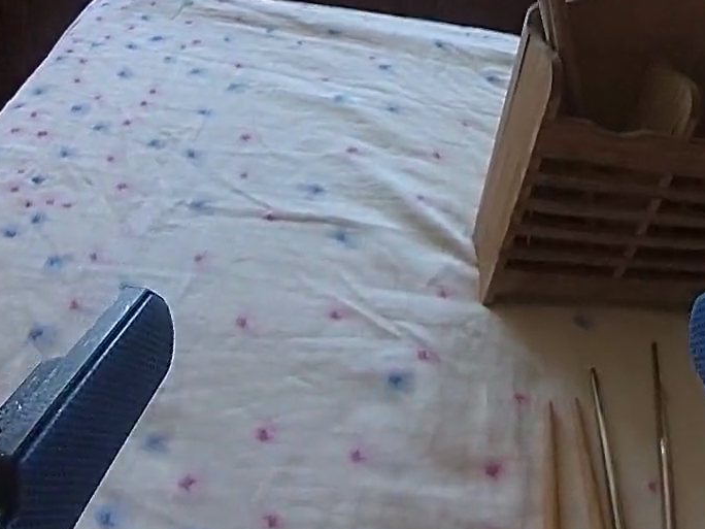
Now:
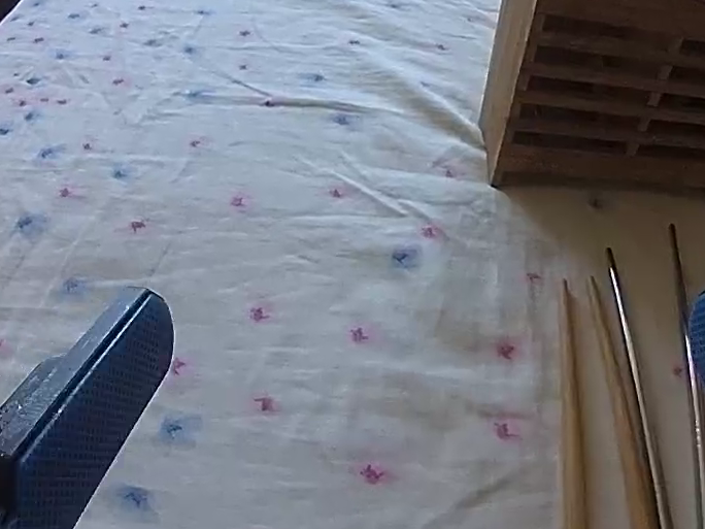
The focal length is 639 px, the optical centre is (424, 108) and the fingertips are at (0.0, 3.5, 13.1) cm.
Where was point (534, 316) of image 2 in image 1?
[520, 436]
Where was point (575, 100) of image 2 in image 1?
[567, 232]
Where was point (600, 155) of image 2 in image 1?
[588, 278]
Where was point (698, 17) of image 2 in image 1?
[688, 154]
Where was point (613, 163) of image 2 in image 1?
[600, 285]
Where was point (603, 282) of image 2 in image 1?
[586, 402]
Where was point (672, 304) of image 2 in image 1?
[650, 421]
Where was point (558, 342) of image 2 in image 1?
[541, 462]
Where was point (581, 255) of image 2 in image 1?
[567, 376]
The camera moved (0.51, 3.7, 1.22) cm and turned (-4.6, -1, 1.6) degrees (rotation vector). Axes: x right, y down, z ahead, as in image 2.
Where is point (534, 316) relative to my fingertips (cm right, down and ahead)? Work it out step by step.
In image 1: (520, 436)
Lens distortion: too large to triangulate
Depth by eye ≈ 25.0 cm
Right of the camera ≈ 4.5 cm
Down from the camera ≈ 8.5 cm
Offset = (right, down, depth) - fingertips = (4.5, 8.5, 25.0) - (0.0, 3.5, 13.1) = (4.5, 5.0, 11.9) cm
Between the fingers? no
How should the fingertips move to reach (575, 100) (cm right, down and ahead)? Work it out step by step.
In image 1: (567, 232)
Lens distortion: small
Without the rotation = (567, 232) rotated by (4.6, 1, -1.6) degrees = (580, 176)
Shift in y = 176 - 100 = 76 px
Pixels from centre = 176 - 108 = 68 px
Depth = (focal length × move down - pixels from centre × move ahead) / shift = (639 × 3.7 - 68 × 1.22) / 76 = (2364.3 - 82.96) / 76 = 2281.34 / 76 = 30.0 cm
Right of the camera = (x - centre x) × depth / focal length = (575 - 424) × 30.0 / 639 = 7.1 cm
Down from the camera = (y - centre y) × depth / focal length = (100 - 108) × 30.0 / 639 = -0.4 cm
Offset = (right, down, depth) - fingertips = (7.1, -0.4, 30.0) - (0.0, 3.5, 13.1) = (7.1, -3.9, 16.9) cm
Between the fingers? no
